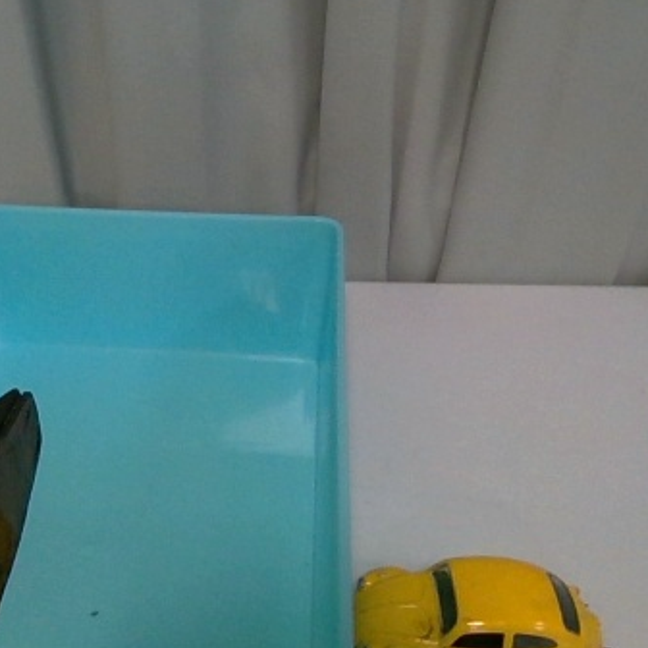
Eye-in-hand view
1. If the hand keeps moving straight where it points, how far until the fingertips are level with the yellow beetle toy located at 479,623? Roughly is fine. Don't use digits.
four inches
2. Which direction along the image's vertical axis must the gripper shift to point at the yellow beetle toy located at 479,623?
down
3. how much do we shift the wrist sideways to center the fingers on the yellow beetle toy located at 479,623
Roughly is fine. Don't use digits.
right by three inches
